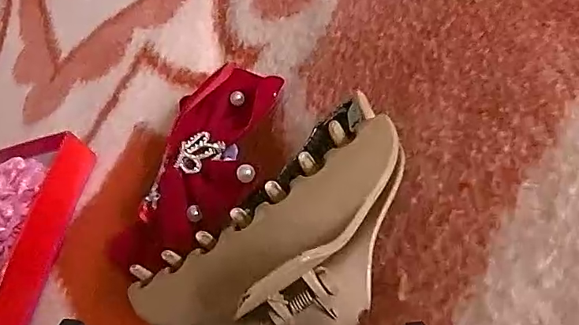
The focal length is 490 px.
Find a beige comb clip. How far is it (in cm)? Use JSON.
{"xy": [283, 282], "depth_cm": 13.6}
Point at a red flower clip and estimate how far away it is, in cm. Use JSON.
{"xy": [199, 181], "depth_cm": 22.0}
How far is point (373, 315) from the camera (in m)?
0.143
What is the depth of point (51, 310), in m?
0.251
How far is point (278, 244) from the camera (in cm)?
14.8
